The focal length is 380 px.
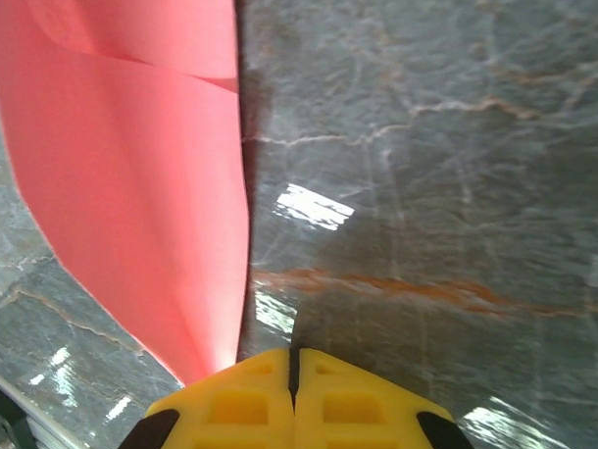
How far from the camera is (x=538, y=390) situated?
66 millimetres

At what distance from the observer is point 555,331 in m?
0.061

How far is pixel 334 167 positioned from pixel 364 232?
13 millimetres

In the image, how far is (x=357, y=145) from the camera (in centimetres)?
6.4

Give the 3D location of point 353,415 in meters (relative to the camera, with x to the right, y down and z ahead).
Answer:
(0.010, 0.036, 0.072)

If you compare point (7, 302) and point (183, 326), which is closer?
point (183, 326)

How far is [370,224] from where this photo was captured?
69 mm

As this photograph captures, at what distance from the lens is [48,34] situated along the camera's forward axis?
83 mm

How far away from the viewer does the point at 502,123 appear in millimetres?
53

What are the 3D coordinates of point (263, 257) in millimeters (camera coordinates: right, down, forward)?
(-8, 7, 86)

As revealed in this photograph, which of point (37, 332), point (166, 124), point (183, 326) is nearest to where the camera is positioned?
point (166, 124)

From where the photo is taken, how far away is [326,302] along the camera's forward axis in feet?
0.269

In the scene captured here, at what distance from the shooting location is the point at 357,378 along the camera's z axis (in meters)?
0.074

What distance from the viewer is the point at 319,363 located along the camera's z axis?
3.23 inches

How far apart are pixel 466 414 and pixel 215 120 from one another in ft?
0.253

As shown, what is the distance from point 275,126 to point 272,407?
50mm

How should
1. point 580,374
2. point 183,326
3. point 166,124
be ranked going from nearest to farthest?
point 580,374, point 166,124, point 183,326

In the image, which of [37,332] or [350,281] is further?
[37,332]

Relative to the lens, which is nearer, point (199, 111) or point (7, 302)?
point (199, 111)

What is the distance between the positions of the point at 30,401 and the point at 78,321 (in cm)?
14.0

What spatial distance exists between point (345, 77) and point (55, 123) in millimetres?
72

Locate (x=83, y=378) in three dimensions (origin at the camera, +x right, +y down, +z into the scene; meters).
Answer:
(-0.099, 0.071, 0.174)
